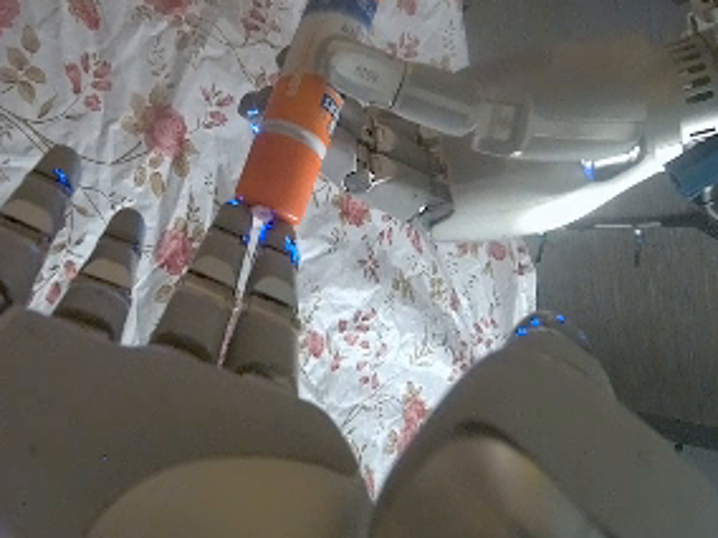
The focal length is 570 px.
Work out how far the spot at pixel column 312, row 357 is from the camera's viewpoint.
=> approximately 77.5 cm
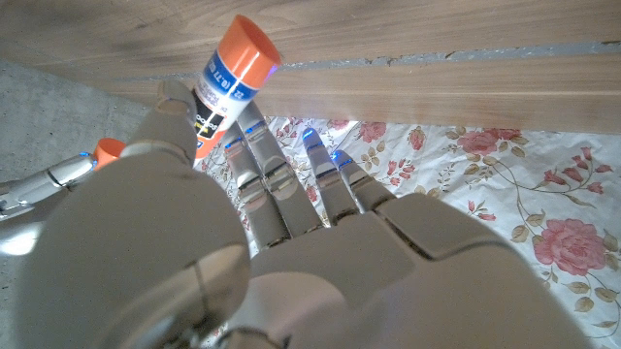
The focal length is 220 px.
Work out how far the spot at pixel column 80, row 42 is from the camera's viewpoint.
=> approximately 35.7 cm
